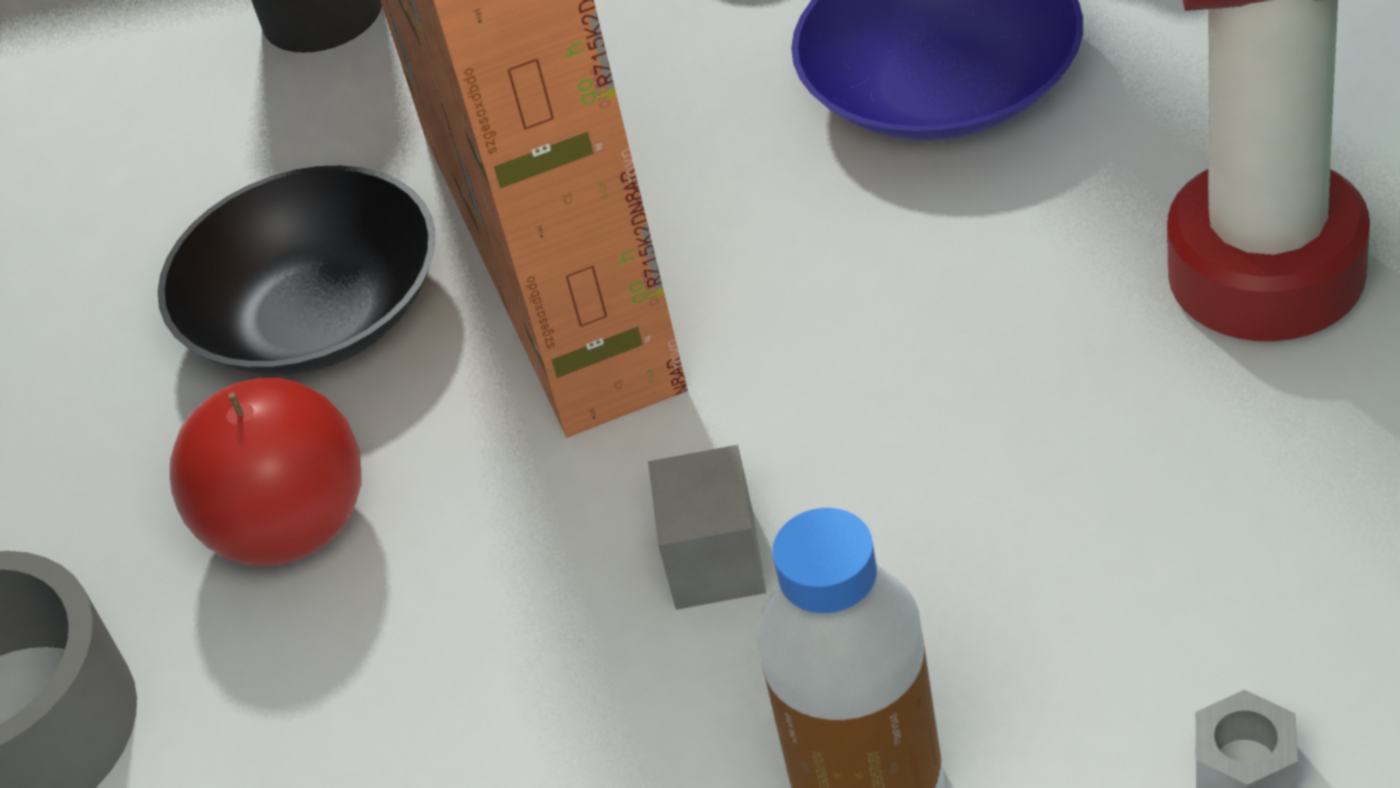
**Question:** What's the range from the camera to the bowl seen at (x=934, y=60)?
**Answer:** It's roughly 103.9 cm from the lens.

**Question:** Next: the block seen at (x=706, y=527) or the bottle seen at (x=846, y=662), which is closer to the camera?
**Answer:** The bottle is closer.

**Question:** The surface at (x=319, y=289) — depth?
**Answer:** About 100.2 cm.

